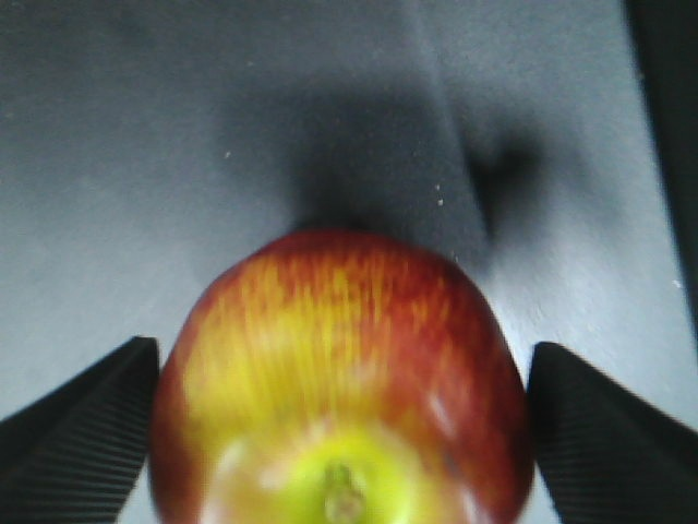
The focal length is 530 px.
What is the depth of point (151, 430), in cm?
9.8
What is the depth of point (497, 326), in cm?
10.6
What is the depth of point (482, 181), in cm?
15.1
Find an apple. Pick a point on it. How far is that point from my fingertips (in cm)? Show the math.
Where the fingertips would meet: at (356, 380), depth: about 12.0 cm
Apple: at (340, 386), depth: about 8.6 cm
Forward = object depth - fingertip depth = 8.6 - 12.0 = -3.4 cm
Right of the fingertips: about -0.3 cm
Down from the fingertips: about -0.7 cm
Total distance = sqrt(forward^2 + right^2 + down^2) = sqrt((-3.4)^2 + (-0.3)^2 + (-0.7)^2) = 3.5 cm
